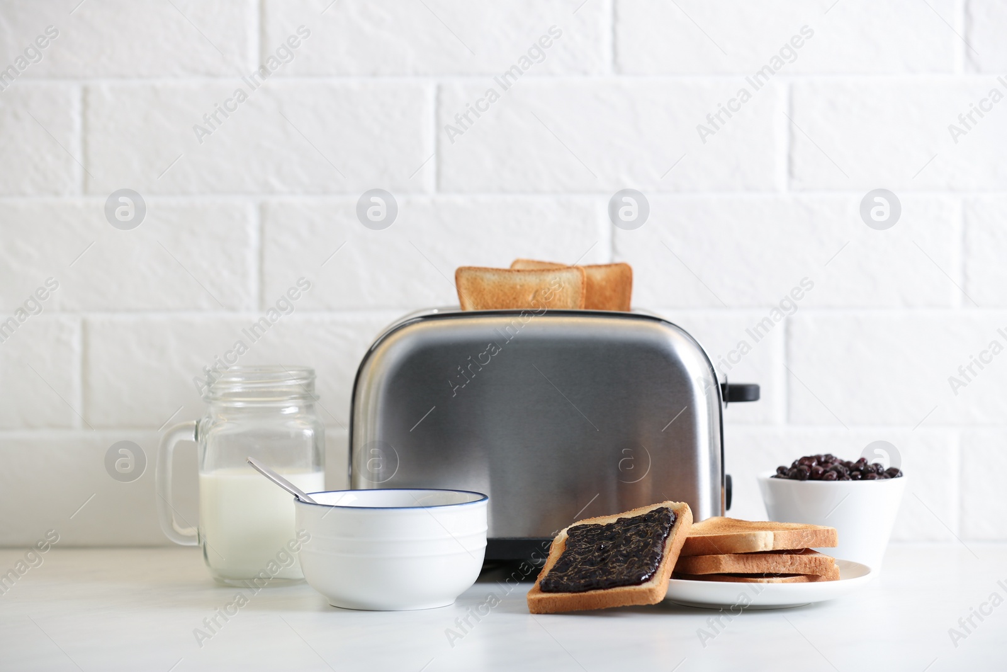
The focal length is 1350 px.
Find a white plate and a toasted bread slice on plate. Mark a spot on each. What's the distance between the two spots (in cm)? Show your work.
White plate: at (768, 591), depth ≈ 79.4 cm
Toasted bread slice on plate: at (610, 560), depth ≈ 79.8 cm
Difference in the image plane ≈ 9.4 cm
Depth difference = 79.8 - 79.4 = 0.4 cm
Total distance = sqrt(difference in the image plane^2 + depth difference^2) = sqrt(9.4^2 + 0.4^2) = 9.4 cm
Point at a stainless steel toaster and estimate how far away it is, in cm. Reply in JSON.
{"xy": [543, 415], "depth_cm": 87.1}
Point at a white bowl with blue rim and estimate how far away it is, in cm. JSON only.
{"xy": [393, 545], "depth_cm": 79.4}
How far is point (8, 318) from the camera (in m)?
1.08
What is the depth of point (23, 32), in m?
1.09
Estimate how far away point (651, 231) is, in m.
1.09
